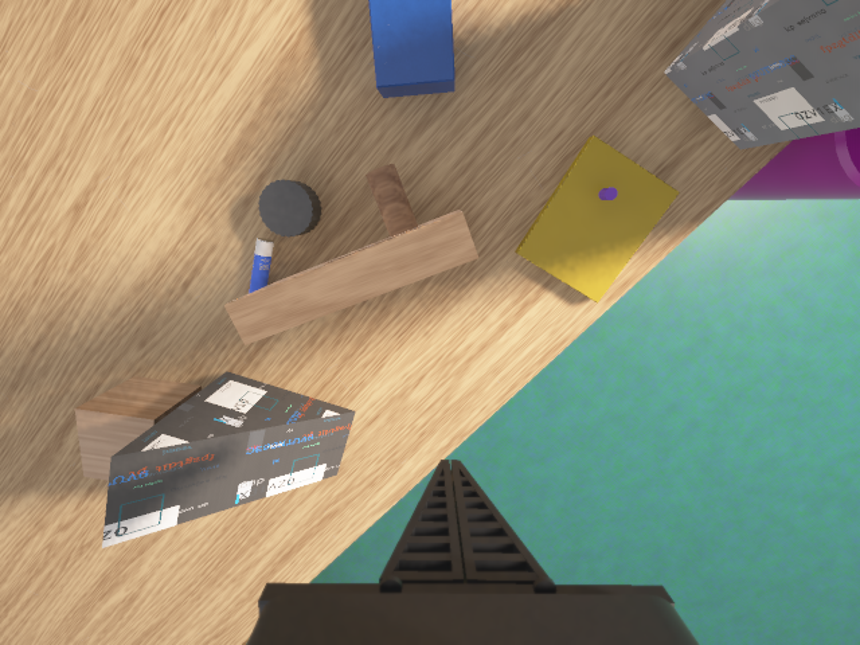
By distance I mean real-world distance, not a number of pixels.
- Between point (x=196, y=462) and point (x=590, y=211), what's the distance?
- 27 cm
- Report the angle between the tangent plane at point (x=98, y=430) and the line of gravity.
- 90 deg
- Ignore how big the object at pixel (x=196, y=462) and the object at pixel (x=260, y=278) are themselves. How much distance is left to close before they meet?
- 6 cm
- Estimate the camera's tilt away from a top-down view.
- 17 deg
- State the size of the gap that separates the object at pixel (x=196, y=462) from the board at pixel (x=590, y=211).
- 16 cm
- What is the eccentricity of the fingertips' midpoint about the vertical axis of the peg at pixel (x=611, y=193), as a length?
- 14 cm
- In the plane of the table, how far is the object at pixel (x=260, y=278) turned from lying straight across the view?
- 75 deg
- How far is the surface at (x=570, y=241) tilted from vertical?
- 90 deg
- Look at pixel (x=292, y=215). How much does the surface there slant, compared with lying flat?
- 0 deg
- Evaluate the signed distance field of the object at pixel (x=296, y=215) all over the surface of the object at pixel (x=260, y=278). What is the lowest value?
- 1 cm
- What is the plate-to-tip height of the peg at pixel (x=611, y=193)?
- 1 cm
